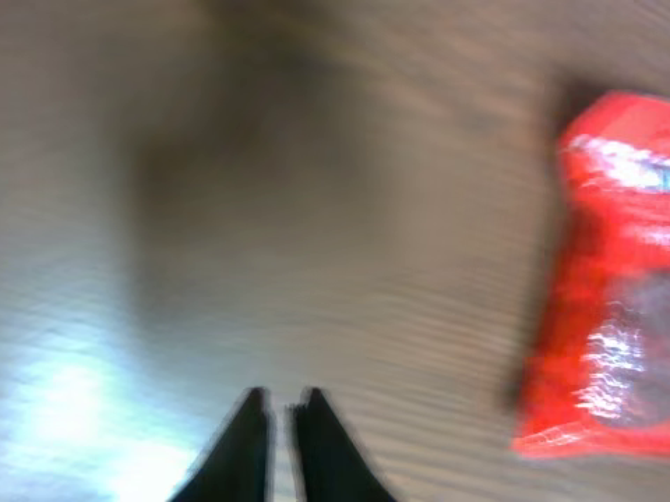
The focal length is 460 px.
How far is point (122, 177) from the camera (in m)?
0.17
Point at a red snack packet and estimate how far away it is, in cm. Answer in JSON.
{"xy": [621, 382], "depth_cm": 20.8}
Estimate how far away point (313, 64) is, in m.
0.18
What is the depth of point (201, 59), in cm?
17.2
